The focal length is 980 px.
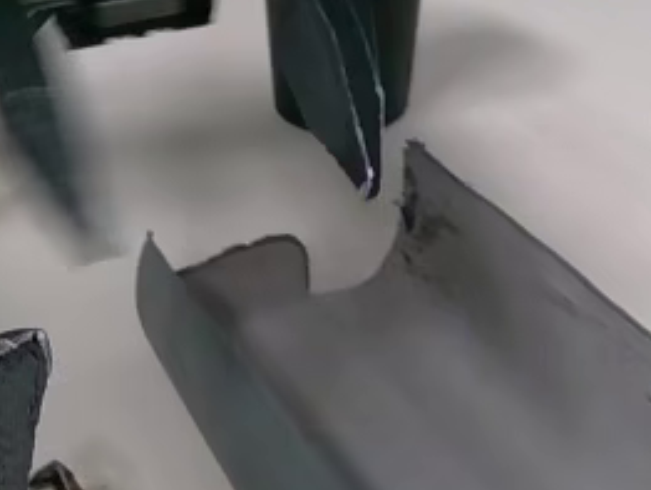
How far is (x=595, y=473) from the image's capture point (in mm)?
255

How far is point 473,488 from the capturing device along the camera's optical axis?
251 mm

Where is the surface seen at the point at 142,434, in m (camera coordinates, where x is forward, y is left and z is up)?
(0.266, 0.050, -0.052)

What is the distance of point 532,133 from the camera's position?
1.398ft

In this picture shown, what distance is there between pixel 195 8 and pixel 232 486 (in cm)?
11.8

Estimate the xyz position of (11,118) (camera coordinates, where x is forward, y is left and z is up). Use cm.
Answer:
(19.3, 6.2, 2.5)

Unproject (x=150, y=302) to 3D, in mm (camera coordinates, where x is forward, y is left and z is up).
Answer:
(301, 54, -18)

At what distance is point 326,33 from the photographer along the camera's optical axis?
0.747 feet

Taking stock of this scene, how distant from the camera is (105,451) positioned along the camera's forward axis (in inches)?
10.26

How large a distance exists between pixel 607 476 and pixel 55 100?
0.165 meters

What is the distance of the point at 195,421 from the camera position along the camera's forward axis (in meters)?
0.270

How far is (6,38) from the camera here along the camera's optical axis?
0.198 metres

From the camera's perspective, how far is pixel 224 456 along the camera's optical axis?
253 mm

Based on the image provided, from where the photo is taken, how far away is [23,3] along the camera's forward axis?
20.4 cm
